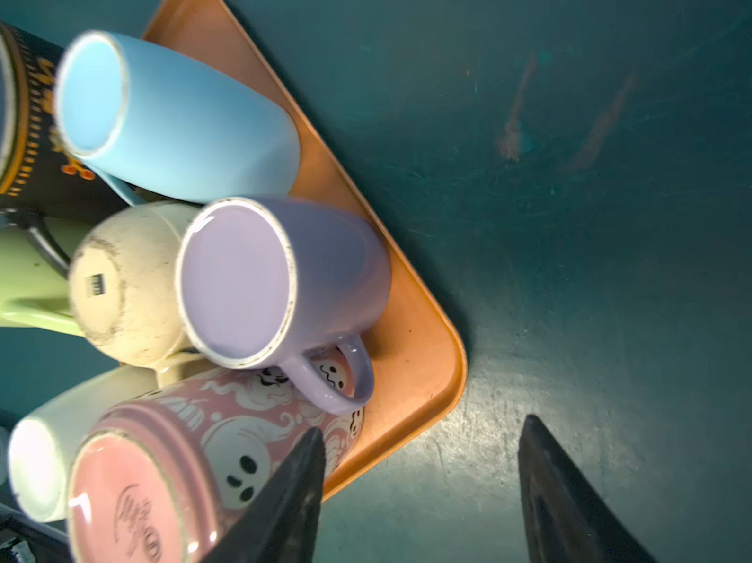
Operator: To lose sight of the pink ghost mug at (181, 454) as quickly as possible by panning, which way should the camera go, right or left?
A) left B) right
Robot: B)
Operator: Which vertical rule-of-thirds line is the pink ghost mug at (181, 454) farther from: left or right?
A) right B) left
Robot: A)
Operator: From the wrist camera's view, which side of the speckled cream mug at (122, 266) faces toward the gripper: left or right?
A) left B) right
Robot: B)
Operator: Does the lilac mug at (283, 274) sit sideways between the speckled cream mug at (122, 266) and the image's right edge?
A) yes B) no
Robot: A)
